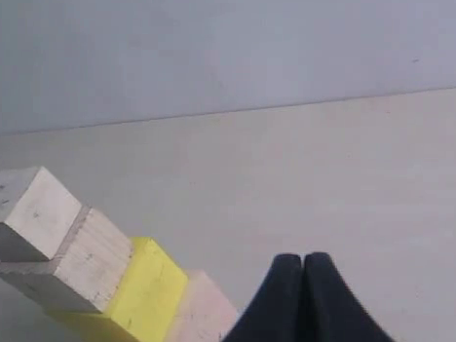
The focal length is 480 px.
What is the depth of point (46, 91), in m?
0.717
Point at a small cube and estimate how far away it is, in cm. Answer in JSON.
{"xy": [32, 210], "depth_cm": 26.9}
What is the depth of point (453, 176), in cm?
46.7
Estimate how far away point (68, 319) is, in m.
0.325
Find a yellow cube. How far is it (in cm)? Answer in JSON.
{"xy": [136, 320], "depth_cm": 32.1}
